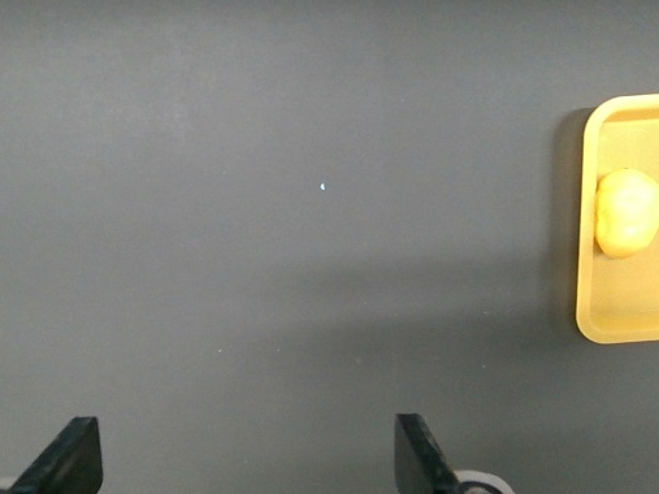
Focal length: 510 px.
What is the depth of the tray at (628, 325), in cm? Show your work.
True size: about 26.7 cm
Opposite edges: (634, 96), (634, 341)
Size in pixels = 341 - 96 = 245 px
Depth = focal length * true size / size in pixels = 510 * 26.7 / 245 = 55.6 cm
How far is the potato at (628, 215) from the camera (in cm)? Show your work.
True size: about 9.0 cm
Opposite edges: (626, 256), (631, 169)
Size in pixels = sqrt((631 - 626)^2 + (256 - 169)^2) = 87 px
Depth = focal length * true size / size in pixels = 510 * 9.0 / 87 = 52.8 cm
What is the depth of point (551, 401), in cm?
59.8
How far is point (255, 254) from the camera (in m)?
0.56
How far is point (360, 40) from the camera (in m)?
0.52
